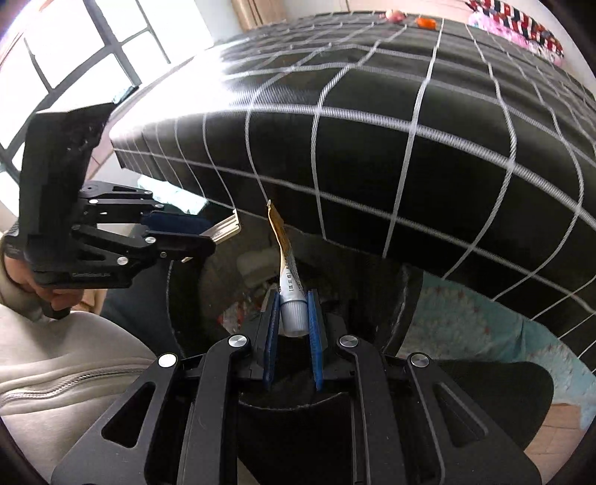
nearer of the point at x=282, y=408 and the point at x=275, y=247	point at x=282, y=408
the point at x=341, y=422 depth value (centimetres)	12.6
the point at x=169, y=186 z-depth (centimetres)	30.3
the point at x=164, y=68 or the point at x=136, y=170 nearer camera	point at x=136, y=170
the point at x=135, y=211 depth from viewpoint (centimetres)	15.5
